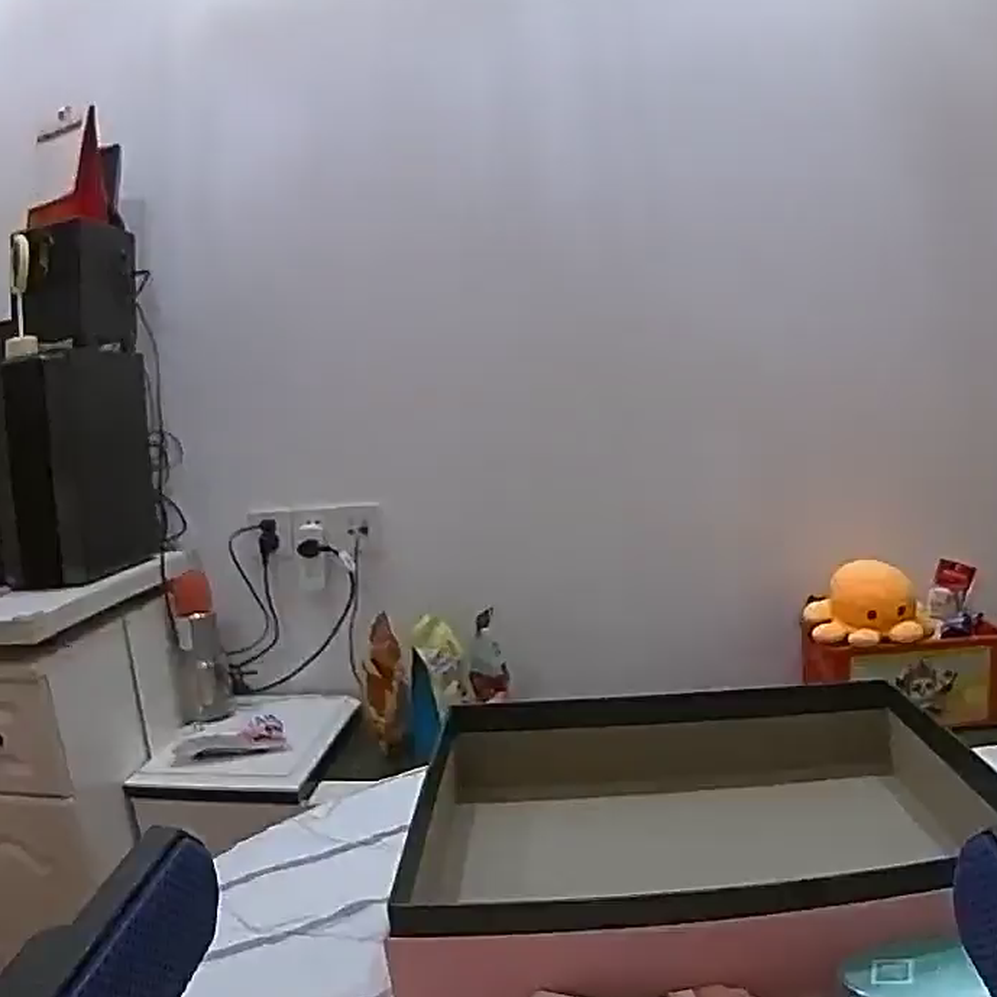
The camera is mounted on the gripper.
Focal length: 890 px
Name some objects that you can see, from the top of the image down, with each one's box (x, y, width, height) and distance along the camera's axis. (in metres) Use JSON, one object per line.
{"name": "black computer tower", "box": [22, 220, 114, 130], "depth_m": 1.195}
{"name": "orange octopus plush", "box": [803, 559, 132, 88], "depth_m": 1.352}

